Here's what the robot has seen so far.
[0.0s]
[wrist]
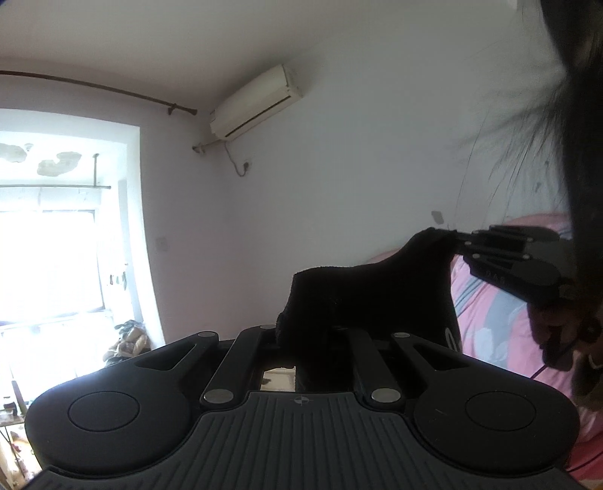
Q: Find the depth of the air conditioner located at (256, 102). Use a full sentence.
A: The z-distance from the camera to the air conditioner located at (256, 102) is 5.5 feet.
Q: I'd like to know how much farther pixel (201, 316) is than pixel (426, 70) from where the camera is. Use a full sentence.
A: Pixel (201, 316) is more remote from the camera than pixel (426, 70) by 1.5 feet.
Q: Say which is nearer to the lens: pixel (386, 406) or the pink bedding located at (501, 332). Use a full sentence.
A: Checking pixel (386, 406) against the pink bedding located at (501, 332), the one with less depth is pixel (386, 406).
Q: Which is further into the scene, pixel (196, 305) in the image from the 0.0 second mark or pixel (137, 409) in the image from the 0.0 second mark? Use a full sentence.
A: Checking pixel (196, 305) in the image from the 0.0 second mark against pixel (137, 409) in the image from the 0.0 second mark, the farther from the camera turns out to be pixel (196, 305) in the image from the 0.0 second mark.
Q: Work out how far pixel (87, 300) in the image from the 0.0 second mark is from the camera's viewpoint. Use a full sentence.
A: Seen from the camera, pixel (87, 300) in the image from the 0.0 second mark lies at a depth of 7.3 feet.
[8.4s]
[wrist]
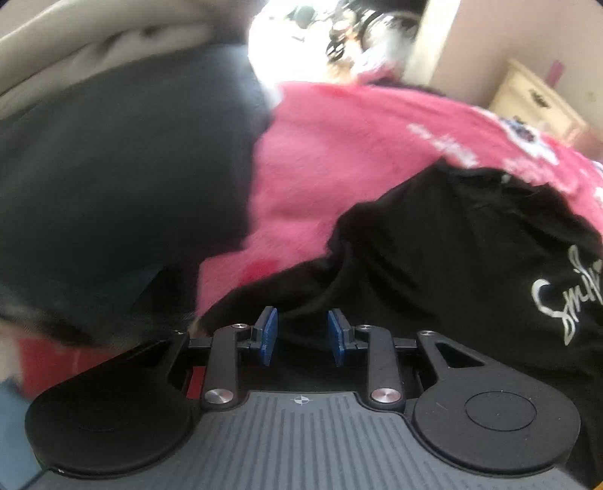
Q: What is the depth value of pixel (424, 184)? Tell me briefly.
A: Measured from the camera, pixel (424, 184) is 0.9 feet away.
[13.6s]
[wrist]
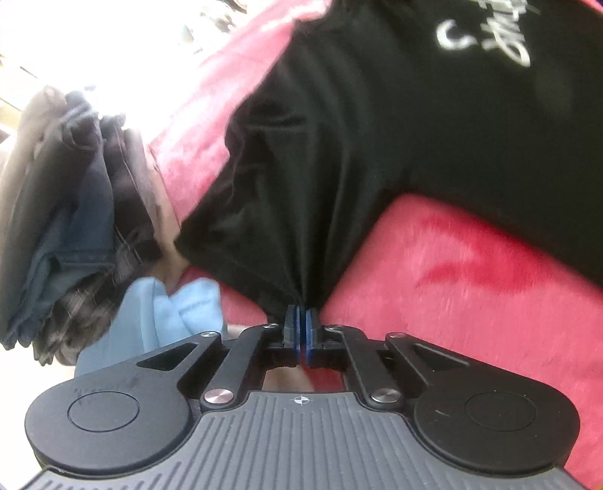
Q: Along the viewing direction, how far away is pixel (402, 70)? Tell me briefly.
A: The z-distance from the camera to pixel (402, 70) is 0.5 feet.
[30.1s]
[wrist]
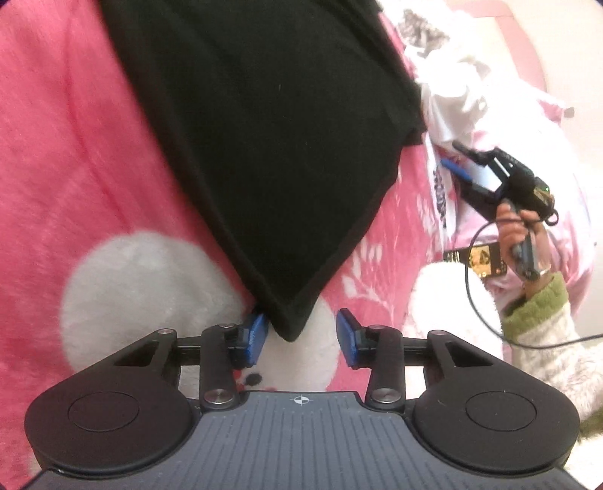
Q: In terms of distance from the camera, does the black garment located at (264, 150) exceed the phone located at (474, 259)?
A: No
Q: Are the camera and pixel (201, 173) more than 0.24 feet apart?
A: Yes
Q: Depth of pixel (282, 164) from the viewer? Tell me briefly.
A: Pixel (282, 164) appears at a camera distance of 0.5 feet.
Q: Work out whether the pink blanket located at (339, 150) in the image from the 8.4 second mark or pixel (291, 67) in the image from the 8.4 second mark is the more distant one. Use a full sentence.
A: Looking at the pink blanket located at (339, 150) in the image from the 8.4 second mark and pixel (291, 67) in the image from the 8.4 second mark, the one further back is pixel (291, 67) in the image from the 8.4 second mark.
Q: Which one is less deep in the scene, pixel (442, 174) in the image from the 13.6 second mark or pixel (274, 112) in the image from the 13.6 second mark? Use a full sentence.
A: Of pixel (442, 174) in the image from the 13.6 second mark and pixel (274, 112) in the image from the 13.6 second mark, nearest the camera position is pixel (442, 174) in the image from the 13.6 second mark.
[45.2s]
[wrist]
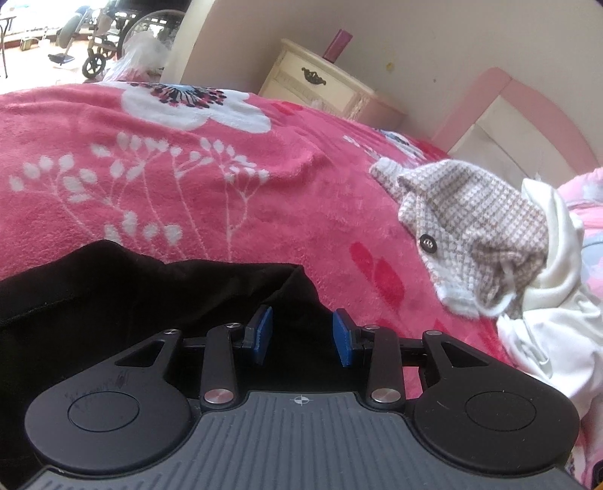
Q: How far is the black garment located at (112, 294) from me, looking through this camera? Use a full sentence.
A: The z-distance from the camera to the black garment located at (112, 294) is 0.3 feet.
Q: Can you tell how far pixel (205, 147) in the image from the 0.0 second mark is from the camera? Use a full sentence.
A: The camera is separated from pixel (205, 147) in the image from the 0.0 second mark by 6.7 feet.
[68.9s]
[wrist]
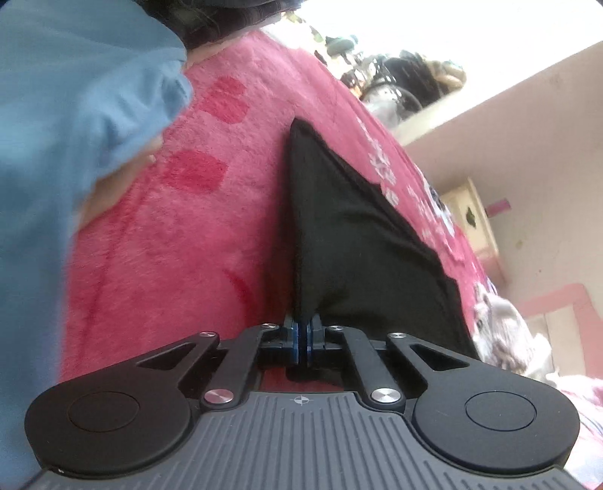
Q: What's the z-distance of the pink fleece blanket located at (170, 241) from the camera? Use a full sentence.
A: Along the camera's viewing axis, the pink fleece blanket located at (170, 241) is 0.5 feet out.
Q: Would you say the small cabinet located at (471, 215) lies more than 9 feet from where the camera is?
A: No
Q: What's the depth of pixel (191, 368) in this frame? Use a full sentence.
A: Seen from the camera, pixel (191, 368) lies at a depth of 0.2 feet.
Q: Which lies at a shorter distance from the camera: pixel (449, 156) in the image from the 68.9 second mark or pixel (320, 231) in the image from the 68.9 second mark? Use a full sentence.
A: Between pixel (449, 156) in the image from the 68.9 second mark and pixel (320, 231) in the image from the 68.9 second mark, the one more in the foreground is pixel (320, 231) in the image from the 68.9 second mark.
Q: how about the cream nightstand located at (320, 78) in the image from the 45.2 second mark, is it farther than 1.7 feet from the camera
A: Yes
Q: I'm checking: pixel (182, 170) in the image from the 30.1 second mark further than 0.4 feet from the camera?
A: No
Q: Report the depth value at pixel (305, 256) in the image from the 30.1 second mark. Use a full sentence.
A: The depth of pixel (305, 256) in the image from the 30.1 second mark is 0.5 feet.
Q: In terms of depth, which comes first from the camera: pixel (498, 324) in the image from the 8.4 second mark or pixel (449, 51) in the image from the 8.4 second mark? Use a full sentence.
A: Depth-wise, of pixel (498, 324) in the image from the 8.4 second mark and pixel (449, 51) in the image from the 8.4 second mark, the nearer is pixel (498, 324) in the image from the 8.4 second mark.
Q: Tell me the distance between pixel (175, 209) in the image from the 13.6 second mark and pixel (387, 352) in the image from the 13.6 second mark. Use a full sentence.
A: The straight-line distance between pixel (175, 209) in the image from the 13.6 second mark and pixel (387, 352) in the image from the 13.6 second mark is 0.8 feet.
